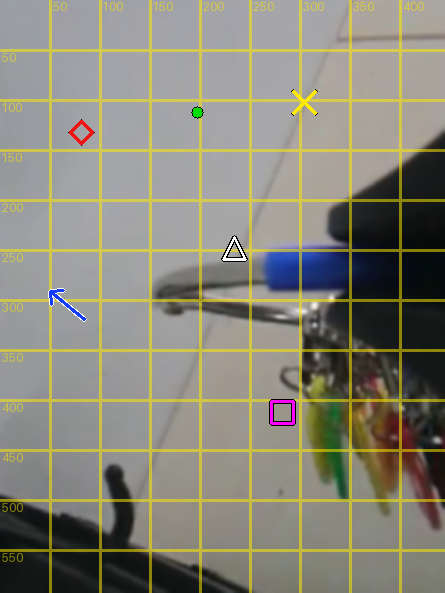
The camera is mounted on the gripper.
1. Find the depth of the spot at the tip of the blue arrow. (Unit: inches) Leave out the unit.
19.6
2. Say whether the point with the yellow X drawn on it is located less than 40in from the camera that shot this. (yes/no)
Yes.
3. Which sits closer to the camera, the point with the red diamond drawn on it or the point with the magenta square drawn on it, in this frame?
point with the red diamond drawn on it
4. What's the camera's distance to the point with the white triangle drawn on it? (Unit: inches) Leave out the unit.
26.1
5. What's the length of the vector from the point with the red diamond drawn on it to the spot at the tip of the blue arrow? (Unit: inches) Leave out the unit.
4.1
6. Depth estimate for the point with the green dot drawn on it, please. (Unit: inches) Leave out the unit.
23.0
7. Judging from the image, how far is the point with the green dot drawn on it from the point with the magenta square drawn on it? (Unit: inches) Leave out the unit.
9.2
